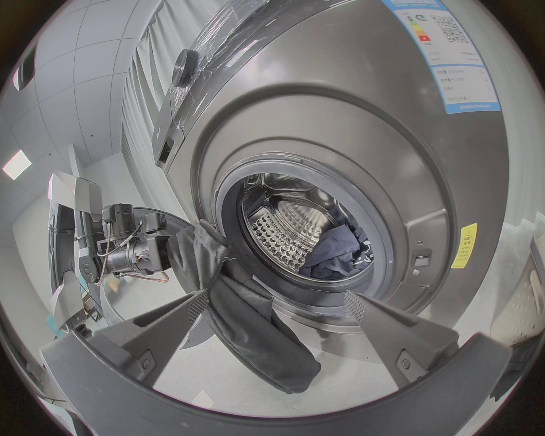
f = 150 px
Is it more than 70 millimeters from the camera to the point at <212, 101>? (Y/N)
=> Y
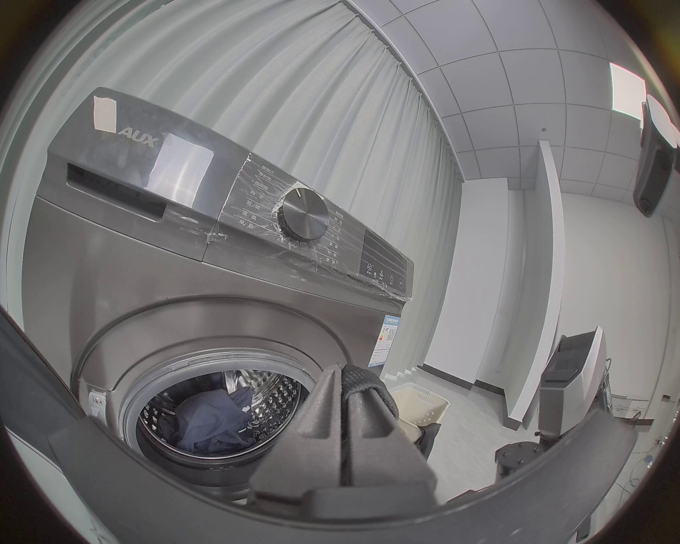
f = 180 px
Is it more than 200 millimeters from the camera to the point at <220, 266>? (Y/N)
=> N
